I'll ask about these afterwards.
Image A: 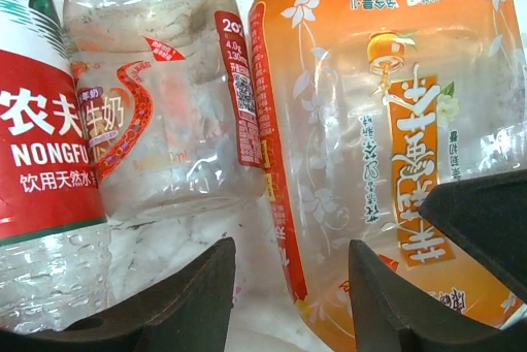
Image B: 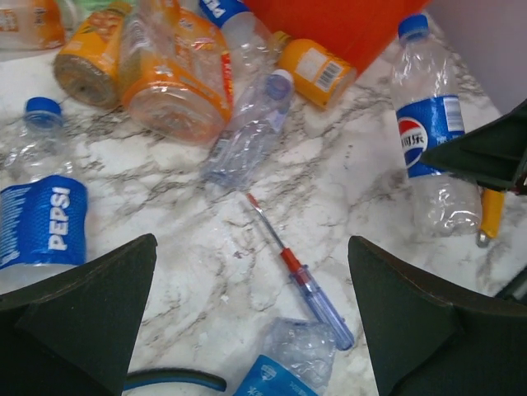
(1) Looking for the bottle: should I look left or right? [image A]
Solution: left
